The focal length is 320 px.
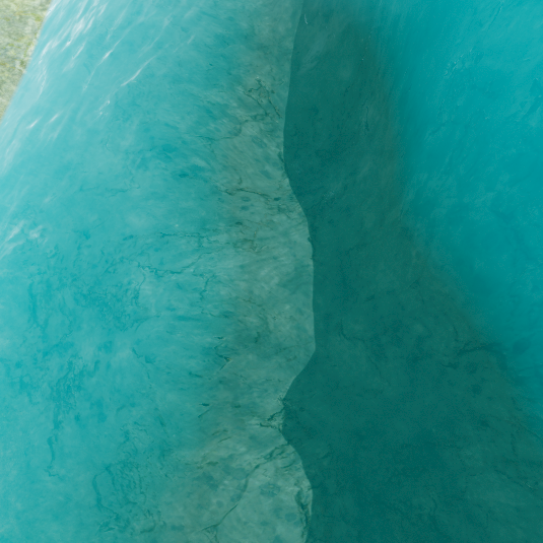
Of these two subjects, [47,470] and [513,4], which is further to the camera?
[47,470]

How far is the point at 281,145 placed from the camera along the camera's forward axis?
11997 millimetres

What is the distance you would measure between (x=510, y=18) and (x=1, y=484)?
43.6 ft

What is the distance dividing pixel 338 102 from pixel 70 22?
927 cm

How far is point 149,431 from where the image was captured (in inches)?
309

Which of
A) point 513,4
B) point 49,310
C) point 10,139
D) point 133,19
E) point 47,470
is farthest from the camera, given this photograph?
point 133,19

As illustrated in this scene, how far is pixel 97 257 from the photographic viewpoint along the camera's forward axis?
8837mm

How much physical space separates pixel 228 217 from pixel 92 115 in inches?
207

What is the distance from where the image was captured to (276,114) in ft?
39.2

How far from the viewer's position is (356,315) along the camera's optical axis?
9033mm

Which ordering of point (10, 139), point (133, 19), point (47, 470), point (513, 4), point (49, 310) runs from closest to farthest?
point (513, 4) → point (47, 470) → point (49, 310) → point (10, 139) → point (133, 19)

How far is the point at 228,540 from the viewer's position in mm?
8160

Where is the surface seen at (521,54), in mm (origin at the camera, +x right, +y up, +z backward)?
(3437, 2995, -4365)

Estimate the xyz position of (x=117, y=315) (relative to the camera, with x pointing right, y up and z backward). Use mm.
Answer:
(-3795, -1061, -8070)

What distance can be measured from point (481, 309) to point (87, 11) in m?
14.5

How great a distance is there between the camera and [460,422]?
776cm

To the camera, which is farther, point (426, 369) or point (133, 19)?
point (133, 19)

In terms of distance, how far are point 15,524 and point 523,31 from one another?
13.2 metres

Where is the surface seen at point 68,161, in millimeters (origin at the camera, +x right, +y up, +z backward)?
(-6015, 3267, -9633)

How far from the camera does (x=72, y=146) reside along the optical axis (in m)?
9.74

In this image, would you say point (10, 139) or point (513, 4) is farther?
point (10, 139)

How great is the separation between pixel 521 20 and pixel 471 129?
142 centimetres

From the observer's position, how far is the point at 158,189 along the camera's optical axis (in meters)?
9.43
